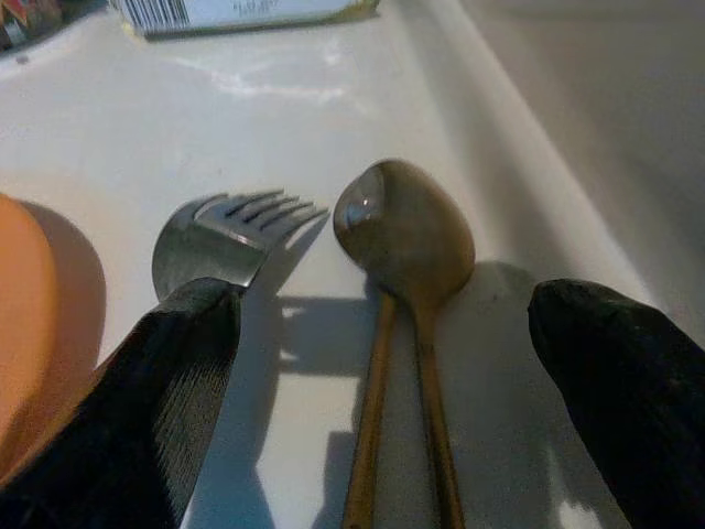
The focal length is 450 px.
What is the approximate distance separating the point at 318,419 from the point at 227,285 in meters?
0.041

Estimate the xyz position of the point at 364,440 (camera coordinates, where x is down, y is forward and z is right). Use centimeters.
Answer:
(4.2, 10.4, 0.3)

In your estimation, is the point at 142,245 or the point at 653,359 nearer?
the point at 653,359

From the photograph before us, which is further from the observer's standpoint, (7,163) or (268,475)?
(7,163)

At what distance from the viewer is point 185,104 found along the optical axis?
0.660 feet

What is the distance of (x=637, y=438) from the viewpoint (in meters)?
0.066

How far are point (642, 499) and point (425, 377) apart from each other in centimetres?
5.2

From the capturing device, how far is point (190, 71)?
0.220 meters

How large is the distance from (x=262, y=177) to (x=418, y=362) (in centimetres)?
9.1

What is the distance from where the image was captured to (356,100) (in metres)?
0.200

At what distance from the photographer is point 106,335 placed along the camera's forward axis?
0.122 m

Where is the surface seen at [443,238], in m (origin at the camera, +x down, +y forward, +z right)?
(-0.007, 0.137, 0.028)

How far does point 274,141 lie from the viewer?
0.182 meters

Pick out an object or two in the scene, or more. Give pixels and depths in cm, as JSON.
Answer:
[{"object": "spoon", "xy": [403, 238], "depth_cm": 13.7}, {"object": "fork", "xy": [220, 245], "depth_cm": 12.0}]

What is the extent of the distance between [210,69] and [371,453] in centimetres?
19.7

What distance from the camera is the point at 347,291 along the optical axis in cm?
13.3

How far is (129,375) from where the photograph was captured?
6.3 cm

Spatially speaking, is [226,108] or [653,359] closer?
[653,359]
